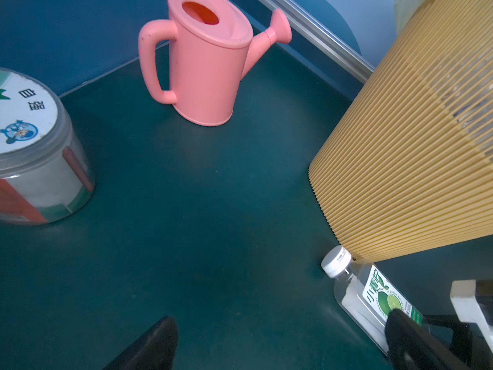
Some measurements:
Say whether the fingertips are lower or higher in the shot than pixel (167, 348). Higher
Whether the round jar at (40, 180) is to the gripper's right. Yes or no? No
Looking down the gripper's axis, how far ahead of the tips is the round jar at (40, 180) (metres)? 0.083 m
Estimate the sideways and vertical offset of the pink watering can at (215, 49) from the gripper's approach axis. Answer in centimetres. Left: 6.5 cm and up: 12.7 cm
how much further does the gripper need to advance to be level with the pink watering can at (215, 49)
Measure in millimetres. 216 mm
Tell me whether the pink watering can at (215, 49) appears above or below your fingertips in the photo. Above
